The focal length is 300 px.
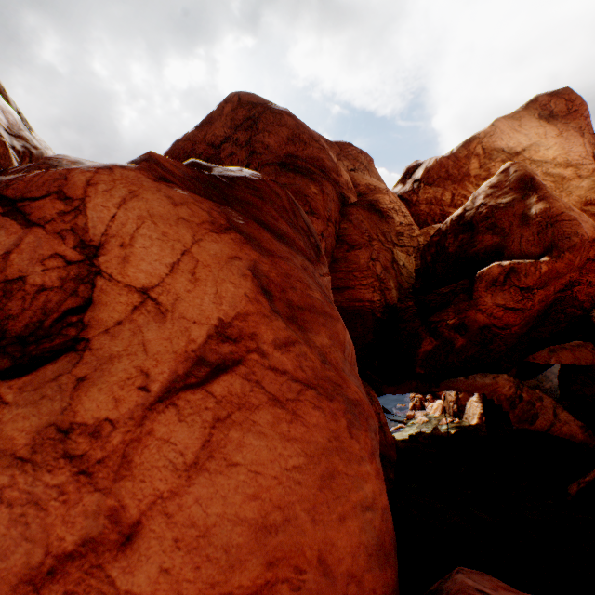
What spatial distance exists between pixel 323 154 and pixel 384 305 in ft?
44.1

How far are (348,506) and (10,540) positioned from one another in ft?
19.7

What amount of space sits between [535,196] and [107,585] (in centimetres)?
2293

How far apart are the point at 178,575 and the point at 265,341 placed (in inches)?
177

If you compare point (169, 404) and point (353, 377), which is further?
point (353, 377)

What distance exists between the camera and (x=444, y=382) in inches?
808

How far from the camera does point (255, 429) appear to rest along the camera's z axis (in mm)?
6445

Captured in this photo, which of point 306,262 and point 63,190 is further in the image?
point 306,262

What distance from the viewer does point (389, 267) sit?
2377 centimetres

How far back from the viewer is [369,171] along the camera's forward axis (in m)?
35.2

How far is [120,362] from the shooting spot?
623cm

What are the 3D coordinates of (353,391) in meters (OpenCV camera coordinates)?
(1.63, 2.74, 8.62)

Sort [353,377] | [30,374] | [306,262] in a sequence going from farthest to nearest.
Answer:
1. [306,262]
2. [353,377]
3. [30,374]

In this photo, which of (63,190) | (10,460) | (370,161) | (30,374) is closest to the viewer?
(10,460)

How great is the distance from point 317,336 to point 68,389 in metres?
6.14

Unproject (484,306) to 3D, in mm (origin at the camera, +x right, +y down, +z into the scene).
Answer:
(10262, 484, 16297)

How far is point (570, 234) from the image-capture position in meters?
15.2

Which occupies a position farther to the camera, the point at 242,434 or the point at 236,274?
the point at 236,274

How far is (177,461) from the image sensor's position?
214 inches

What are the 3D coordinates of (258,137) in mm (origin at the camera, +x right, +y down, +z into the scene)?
(-3157, -13123, 24344)

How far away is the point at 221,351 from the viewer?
7066 millimetres

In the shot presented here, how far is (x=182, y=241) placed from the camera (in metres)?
8.06

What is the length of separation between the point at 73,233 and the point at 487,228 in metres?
21.0
